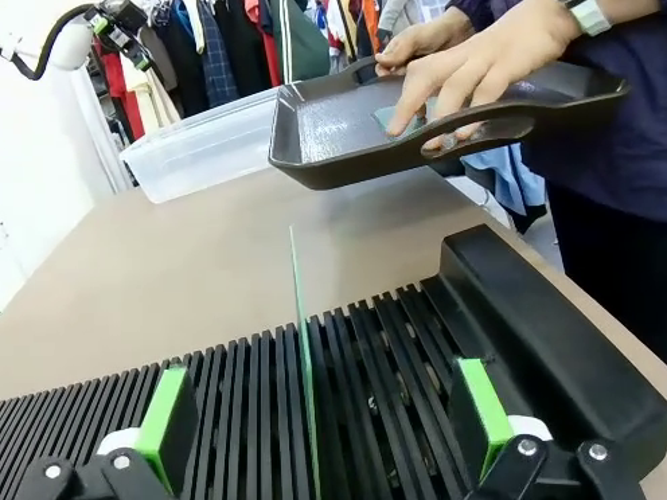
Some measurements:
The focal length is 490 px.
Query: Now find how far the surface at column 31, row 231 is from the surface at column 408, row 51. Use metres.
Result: Roughly 1.918 metres
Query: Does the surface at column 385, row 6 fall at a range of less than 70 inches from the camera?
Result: No
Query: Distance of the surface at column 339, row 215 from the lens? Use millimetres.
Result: Roughly 494 millimetres
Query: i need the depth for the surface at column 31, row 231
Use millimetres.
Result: Roughly 1855 millimetres
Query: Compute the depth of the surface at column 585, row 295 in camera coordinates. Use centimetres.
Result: Roughly 26.2 centimetres
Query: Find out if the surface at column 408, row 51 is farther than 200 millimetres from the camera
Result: Yes
